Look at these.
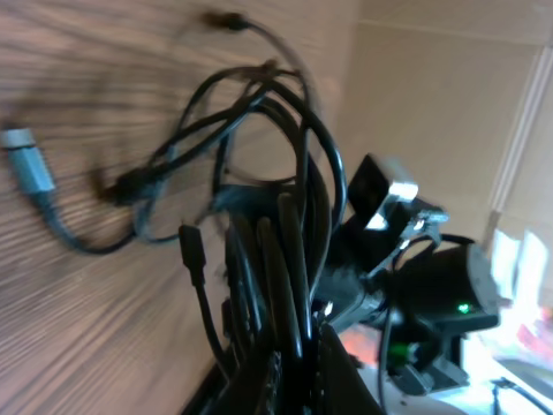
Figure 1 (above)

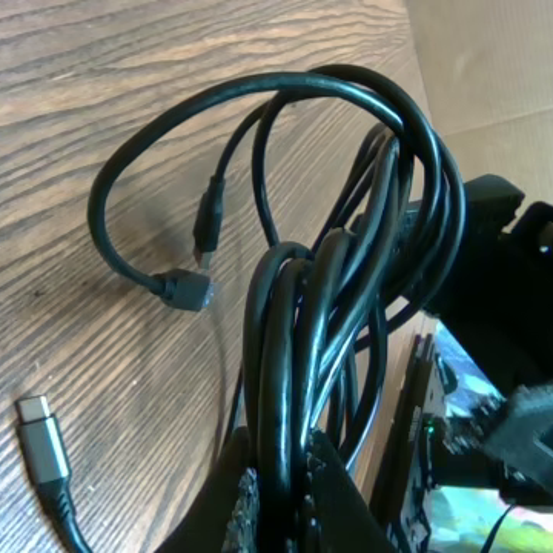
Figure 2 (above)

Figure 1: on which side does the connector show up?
Left
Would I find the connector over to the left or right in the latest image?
Left
